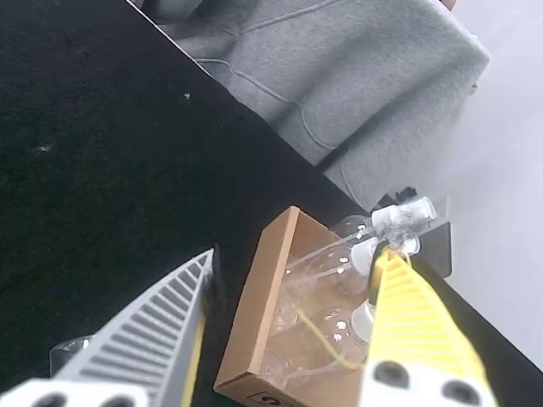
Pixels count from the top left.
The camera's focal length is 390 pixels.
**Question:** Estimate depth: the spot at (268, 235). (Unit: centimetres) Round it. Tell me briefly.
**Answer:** The camera is separated from the spot at (268, 235) by 36 cm.

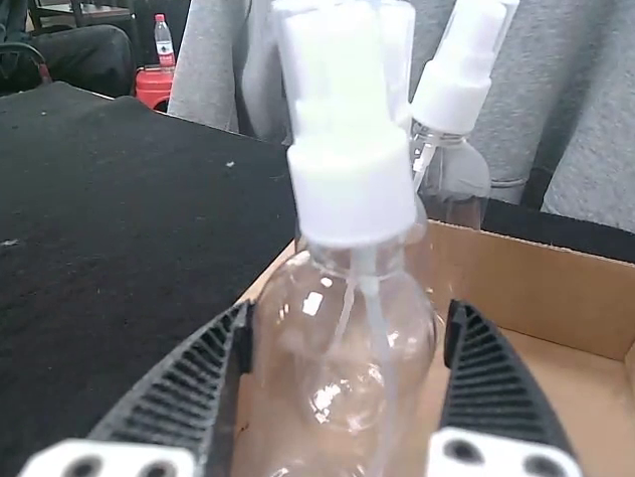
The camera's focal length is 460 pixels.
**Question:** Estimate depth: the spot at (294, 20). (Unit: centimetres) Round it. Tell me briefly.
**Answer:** The camera is separated from the spot at (294, 20) by 8 cm.

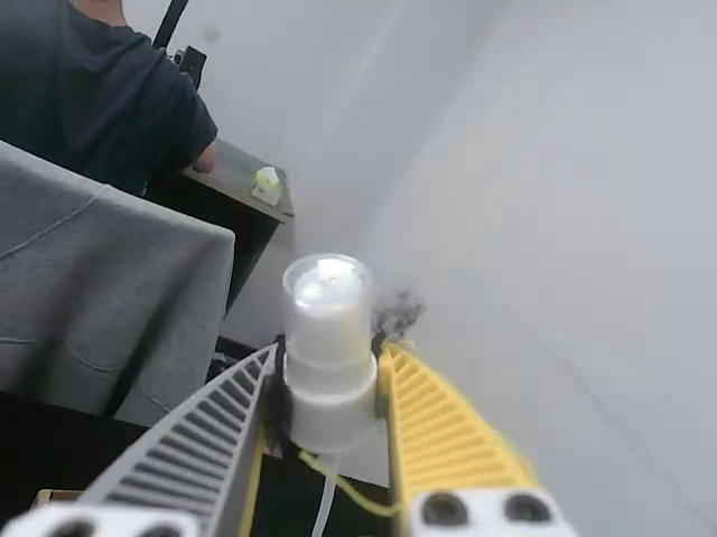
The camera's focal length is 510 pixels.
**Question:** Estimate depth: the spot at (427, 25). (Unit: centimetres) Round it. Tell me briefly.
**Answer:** The camera is separated from the spot at (427, 25) by 203 cm.

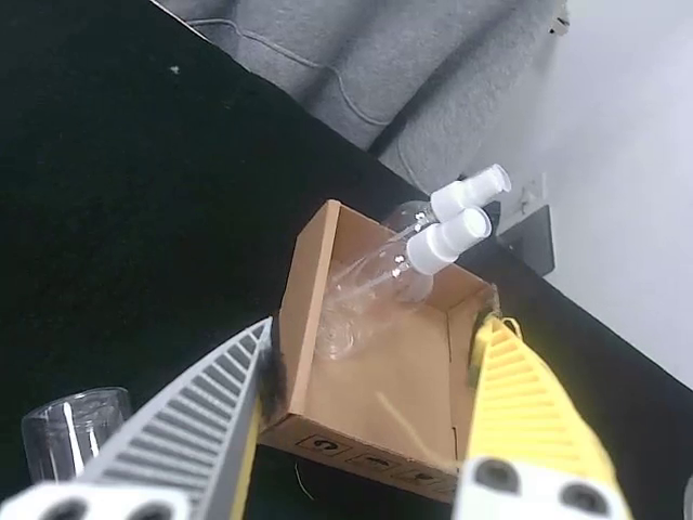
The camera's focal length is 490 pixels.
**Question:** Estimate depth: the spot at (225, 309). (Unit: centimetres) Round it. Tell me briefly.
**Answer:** The camera is separated from the spot at (225, 309) by 31 cm.

